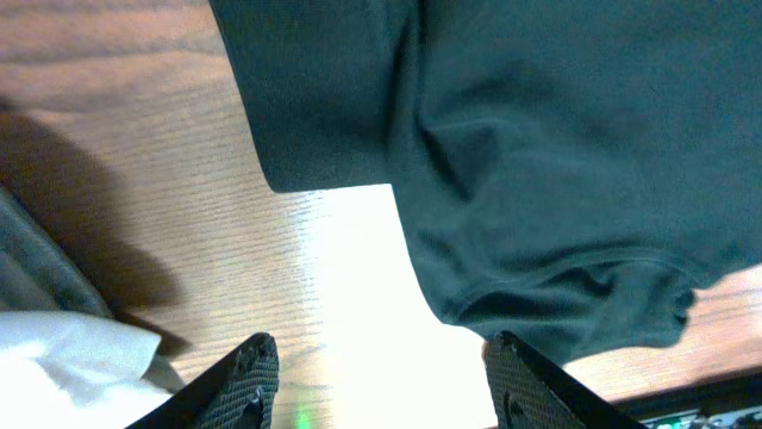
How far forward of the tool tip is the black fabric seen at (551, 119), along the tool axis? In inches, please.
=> Around 4.5 inches to go.
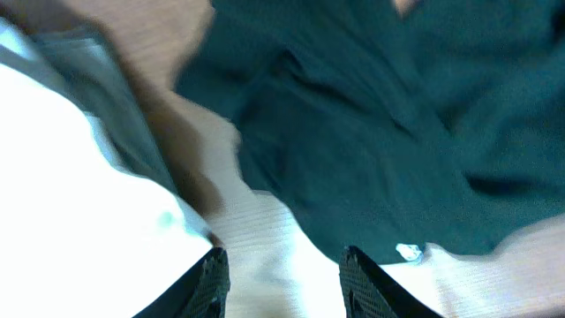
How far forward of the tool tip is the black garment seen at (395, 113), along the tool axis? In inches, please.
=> Around 7.7 inches to go.
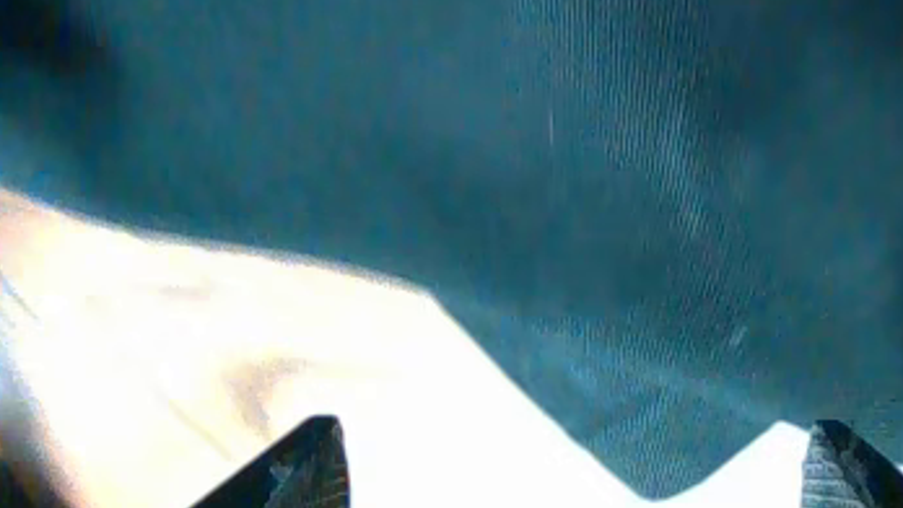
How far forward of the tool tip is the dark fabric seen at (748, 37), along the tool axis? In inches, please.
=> Around 1.8 inches to go.
